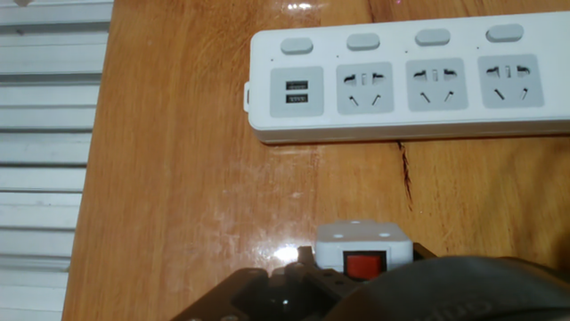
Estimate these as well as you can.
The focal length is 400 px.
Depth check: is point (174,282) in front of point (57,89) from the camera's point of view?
Yes.
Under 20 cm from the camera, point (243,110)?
No.
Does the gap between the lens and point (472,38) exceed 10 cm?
Yes.
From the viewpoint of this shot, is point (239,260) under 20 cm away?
No.
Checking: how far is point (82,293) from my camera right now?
It's about 26.3 cm away.
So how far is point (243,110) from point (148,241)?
Around 10.9 cm, point to point.
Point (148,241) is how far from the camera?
About 26.7 cm.
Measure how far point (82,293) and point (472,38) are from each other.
Somewhere around 29.4 cm.
